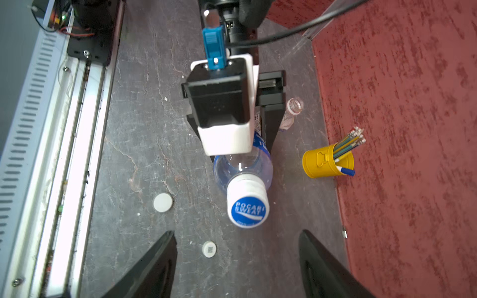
Q: Turn this picture upside down. Is the small white cap located at (163, 201) then on the right or left of the blue bottle located at (242, 172)? Return JSON.
A: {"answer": "right"}
Q: Which of right or left would make the claim 'the small white cap located at (163, 201) isn't on the gripper's ___' a lie, judging by the camera view? Return JSON.
A: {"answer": "left"}
